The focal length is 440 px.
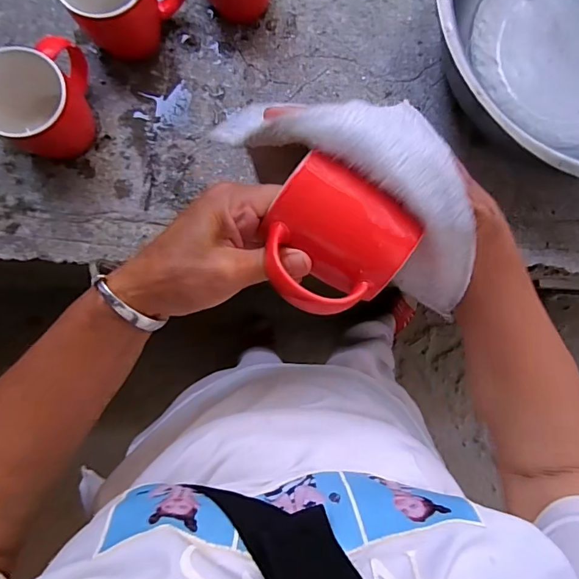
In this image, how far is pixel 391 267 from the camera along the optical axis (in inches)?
10.04

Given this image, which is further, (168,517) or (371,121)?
(371,121)

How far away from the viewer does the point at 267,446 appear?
27.3 centimetres

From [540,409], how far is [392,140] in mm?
213

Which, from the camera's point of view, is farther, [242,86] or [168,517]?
[242,86]

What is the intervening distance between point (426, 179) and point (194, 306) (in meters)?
0.153

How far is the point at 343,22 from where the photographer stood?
49.7 centimetres

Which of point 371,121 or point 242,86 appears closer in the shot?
point 371,121

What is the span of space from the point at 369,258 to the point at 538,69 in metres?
0.413

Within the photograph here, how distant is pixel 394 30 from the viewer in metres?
0.498

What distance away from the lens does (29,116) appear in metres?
0.446

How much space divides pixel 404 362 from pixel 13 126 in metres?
1.021

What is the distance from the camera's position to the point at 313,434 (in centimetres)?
27.7

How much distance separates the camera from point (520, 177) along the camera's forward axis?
0.488 meters

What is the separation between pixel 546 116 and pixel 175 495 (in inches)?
20.79

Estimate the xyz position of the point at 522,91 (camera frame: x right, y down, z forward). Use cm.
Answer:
(27.5, -23.2, 47.5)

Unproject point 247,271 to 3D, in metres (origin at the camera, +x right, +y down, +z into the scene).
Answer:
(-0.022, -0.011, 0.260)

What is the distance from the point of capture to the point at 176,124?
49.6 centimetres

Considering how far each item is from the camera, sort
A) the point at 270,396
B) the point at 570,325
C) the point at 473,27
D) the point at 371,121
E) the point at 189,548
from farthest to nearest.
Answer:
the point at 570,325 → the point at 473,27 → the point at 270,396 → the point at 371,121 → the point at 189,548

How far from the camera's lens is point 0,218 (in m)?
0.492

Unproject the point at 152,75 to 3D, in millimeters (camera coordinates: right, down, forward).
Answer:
(-144, -234, 497)

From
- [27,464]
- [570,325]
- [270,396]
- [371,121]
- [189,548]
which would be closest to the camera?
[189,548]

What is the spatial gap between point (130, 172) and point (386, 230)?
34.2 cm
